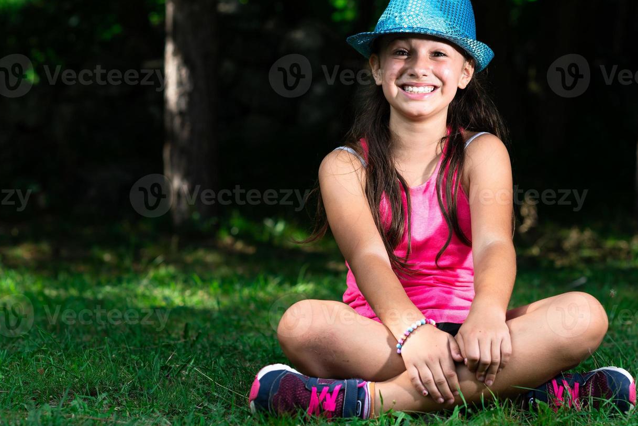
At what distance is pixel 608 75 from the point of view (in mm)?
10004

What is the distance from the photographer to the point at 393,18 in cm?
285

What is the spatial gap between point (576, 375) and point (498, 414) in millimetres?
368

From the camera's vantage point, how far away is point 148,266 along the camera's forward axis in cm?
620

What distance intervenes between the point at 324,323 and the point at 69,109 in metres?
7.47

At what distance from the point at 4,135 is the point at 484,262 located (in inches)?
308

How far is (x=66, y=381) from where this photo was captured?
108 inches

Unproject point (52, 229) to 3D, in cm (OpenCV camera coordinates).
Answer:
(-247, 15, 748)

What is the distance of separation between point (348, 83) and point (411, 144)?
634 centimetres

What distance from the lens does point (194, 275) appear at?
5.18 m

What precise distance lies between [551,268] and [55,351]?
180 inches

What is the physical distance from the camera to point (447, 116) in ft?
10.4

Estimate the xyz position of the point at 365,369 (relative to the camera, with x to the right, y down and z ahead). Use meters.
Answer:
(0.15, 0.49, 2.53)

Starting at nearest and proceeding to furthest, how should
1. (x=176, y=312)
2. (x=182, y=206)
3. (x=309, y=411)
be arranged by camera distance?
(x=309, y=411)
(x=176, y=312)
(x=182, y=206)

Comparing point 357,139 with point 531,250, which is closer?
point 357,139

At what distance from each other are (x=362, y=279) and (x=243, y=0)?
9.09 metres

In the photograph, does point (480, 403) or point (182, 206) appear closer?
point (480, 403)

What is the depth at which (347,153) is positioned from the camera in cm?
295

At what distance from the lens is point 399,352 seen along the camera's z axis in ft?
8.04

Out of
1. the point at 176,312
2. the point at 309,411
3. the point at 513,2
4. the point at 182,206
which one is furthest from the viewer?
the point at 513,2

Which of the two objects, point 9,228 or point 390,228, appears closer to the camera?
point 390,228

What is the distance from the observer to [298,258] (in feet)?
22.0

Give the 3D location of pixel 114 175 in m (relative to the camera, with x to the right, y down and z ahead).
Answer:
(-2.17, -0.39, 8.54)
